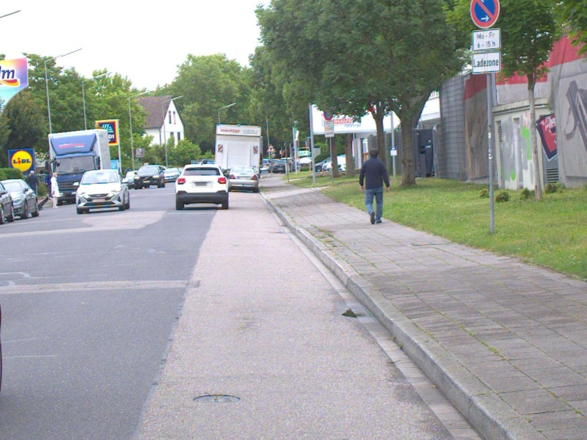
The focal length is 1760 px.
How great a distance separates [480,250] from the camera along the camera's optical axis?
25.7 meters

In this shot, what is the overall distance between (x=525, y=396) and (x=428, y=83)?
52779mm

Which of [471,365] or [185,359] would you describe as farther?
[185,359]

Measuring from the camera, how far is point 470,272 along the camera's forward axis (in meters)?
20.9

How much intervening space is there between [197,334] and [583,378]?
217 inches

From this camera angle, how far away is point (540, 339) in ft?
43.9

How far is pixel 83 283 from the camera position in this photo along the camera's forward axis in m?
22.5

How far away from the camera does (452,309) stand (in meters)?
16.5

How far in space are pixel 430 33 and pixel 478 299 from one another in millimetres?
40856

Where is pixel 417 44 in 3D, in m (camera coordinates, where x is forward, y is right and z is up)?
(57.62, 4.05, 5.71)

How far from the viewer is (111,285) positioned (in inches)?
873

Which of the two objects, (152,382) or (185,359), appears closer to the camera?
(152,382)

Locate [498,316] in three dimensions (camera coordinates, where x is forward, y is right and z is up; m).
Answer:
(15.49, 1.79, -0.83)

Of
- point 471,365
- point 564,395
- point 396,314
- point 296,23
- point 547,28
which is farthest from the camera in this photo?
point 296,23

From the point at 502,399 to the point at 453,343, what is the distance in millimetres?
3128

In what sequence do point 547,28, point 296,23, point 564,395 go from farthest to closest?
point 296,23
point 547,28
point 564,395

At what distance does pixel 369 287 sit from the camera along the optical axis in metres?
20.5

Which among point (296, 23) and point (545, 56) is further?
point (296, 23)

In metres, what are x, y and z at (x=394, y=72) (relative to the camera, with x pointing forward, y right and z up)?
(59.74, 3.43, 4.96)

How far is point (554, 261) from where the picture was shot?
2079cm

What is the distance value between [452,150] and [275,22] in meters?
16.8

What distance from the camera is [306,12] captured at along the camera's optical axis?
59.0 metres

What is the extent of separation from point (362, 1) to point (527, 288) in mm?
40947
